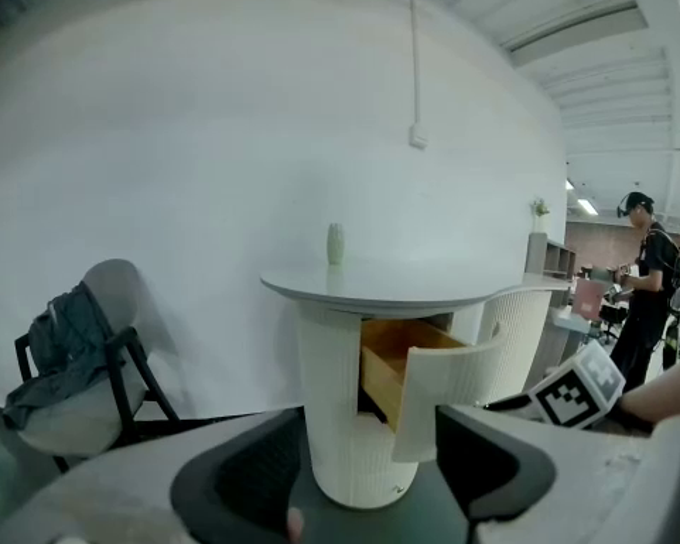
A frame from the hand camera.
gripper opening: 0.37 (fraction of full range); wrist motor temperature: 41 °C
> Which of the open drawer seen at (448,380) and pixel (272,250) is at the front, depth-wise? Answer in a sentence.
The open drawer seen at (448,380) sits closer.
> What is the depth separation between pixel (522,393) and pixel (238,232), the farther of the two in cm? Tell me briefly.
By about 48.7 cm.
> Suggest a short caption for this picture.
Gripper facing a white table
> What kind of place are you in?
A large indoor room with white walls
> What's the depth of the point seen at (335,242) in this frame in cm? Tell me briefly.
66.4 cm from the camera.
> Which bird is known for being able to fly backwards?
The hummingbird
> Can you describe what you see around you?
A white table with a rounded, ribbed base stands against a plain white wall, with a drawer pulled open and a small pale green vase-like object on top. To the left is a chair with dark clothing draped over it, and to the right a person in black stands in a more cluttered part of the room. Dark gripper fingers and a black-and-white square marker are visible in the foreground.
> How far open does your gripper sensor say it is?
0.37 of its full range
